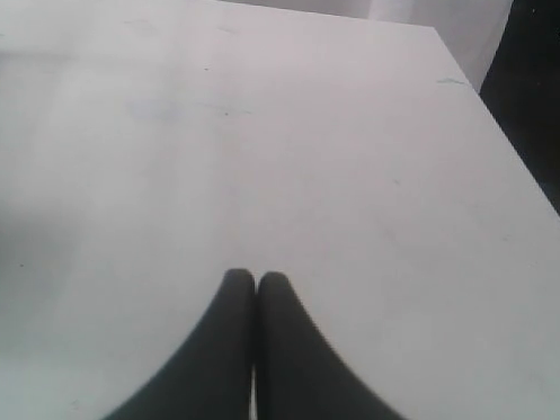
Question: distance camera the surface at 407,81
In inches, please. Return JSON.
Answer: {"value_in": 22.0}

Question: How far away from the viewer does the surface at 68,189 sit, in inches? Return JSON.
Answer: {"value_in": 14.4}

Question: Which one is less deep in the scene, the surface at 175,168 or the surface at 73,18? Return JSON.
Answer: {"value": "surface at 175,168"}

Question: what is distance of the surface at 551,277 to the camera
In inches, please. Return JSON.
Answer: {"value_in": 14.5}

